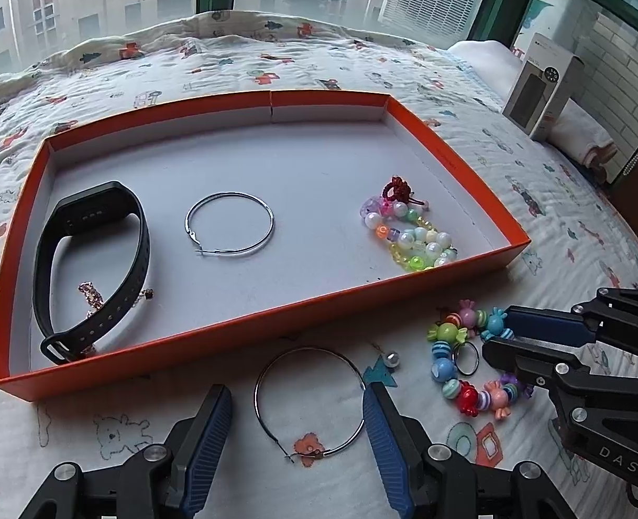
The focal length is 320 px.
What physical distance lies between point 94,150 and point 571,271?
417mm

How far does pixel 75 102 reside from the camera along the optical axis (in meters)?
0.25

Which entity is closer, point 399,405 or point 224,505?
point 224,505

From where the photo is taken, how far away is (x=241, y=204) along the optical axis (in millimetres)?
190

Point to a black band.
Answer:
[92, 267]

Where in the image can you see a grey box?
(543,94)

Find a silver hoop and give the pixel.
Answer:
[230,224]

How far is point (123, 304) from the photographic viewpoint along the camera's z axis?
0.12 m

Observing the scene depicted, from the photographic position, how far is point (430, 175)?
0.835 ft

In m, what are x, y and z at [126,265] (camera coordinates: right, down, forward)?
(-0.101, 0.000, 0.149)

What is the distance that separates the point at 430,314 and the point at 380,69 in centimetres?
40.6

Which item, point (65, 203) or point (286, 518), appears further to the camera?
point (65, 203)

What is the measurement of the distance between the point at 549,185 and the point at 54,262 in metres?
0.50

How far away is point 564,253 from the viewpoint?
0.24 metres

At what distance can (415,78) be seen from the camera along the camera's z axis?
16.75 inches

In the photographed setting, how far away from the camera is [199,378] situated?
123 mm

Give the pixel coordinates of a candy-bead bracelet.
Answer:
(470, 361)

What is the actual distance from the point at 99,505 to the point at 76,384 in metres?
0.07

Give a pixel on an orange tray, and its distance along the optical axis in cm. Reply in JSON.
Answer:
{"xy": [213, 333], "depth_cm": 11.0}

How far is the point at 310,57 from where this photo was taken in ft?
1.31

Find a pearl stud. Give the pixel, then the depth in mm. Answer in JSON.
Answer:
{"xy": [391, 360], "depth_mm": 143}

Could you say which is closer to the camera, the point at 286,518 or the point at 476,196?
the point at 286,518

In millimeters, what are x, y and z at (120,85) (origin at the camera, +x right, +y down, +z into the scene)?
(-220, -213, 282)
